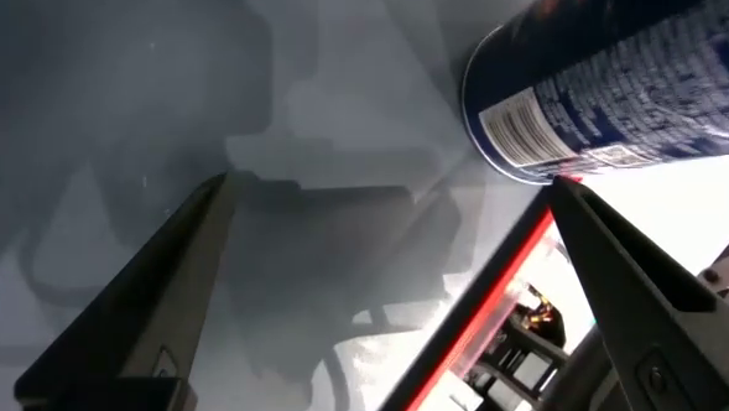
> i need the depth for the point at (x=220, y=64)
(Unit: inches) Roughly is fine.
~6 in
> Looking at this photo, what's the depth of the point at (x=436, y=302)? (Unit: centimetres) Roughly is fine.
~16 cm
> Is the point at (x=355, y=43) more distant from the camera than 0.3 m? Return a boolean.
false
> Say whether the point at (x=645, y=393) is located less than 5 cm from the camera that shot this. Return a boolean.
false
